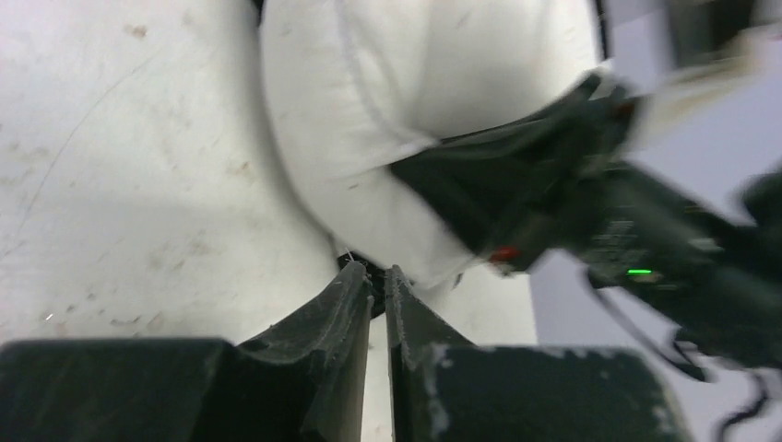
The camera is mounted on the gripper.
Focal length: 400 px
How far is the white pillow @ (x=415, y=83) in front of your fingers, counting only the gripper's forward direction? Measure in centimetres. About 12.7 centimetres
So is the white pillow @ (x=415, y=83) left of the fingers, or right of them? Right
